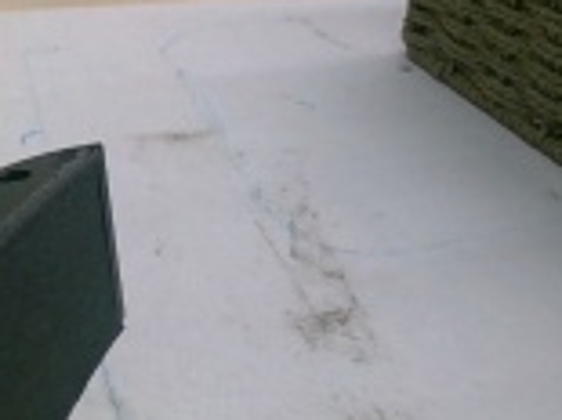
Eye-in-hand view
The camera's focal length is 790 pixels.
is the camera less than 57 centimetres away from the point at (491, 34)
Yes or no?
Yes.

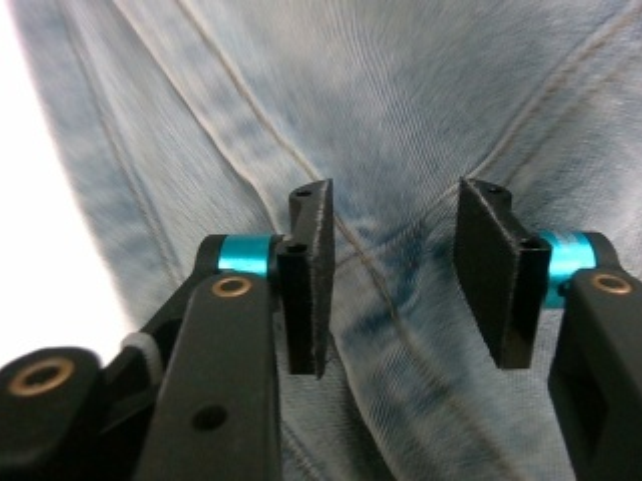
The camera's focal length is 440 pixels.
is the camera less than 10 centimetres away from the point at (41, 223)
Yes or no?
No.

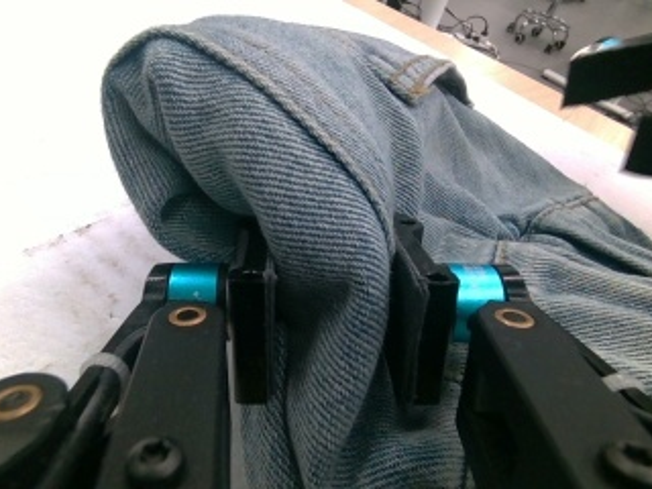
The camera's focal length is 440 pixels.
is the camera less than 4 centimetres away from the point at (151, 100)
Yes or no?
No.

